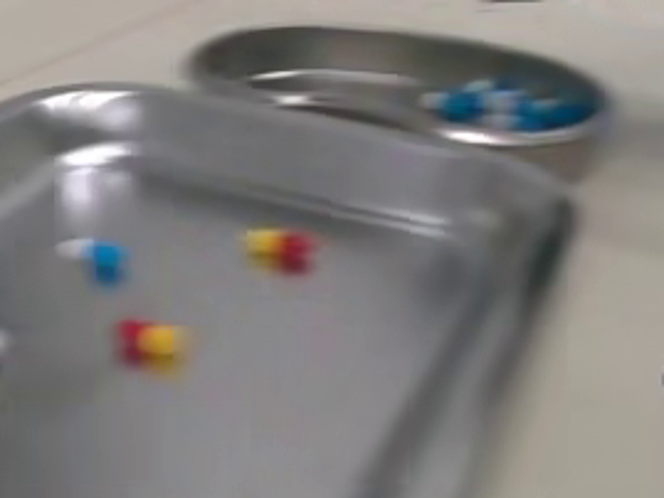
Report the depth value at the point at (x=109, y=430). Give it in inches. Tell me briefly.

From where the picture was taken, the point at (x=109, y=430) is about 9.2 inches away.

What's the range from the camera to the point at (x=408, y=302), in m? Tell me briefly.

Along the camera's viewing axis, the point at (x=408, y=302) is 0.293 meters out.

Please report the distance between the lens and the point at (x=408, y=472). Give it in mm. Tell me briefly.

The point at (x=408, y=472) has a depth from the camera of 196 millimeters.

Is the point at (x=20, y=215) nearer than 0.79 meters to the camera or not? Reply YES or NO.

YES.

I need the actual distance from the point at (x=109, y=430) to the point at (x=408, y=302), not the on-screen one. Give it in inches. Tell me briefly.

Measured point to point, the point at (x=109, y=430) and the point at (x=408, y=302) are 4.0 inches apart.

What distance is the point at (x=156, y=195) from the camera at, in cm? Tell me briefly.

The estimated depth of the point at (x=156, y=195) from the camera is 34.6 centimeters.

